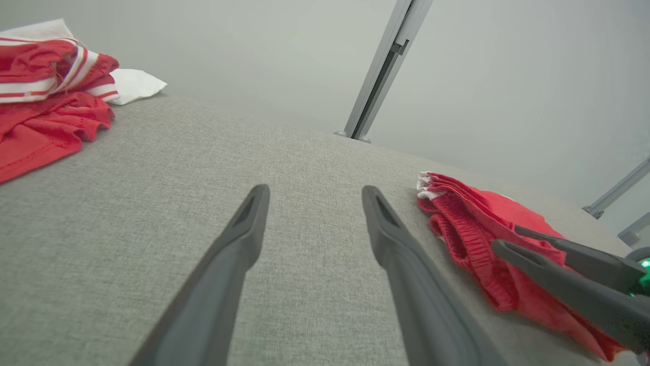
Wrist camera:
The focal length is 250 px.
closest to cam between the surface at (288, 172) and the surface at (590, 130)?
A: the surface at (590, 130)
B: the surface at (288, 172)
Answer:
B
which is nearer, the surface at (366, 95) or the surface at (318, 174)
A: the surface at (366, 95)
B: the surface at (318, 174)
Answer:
B
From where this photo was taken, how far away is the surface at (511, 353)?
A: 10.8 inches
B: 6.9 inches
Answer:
B
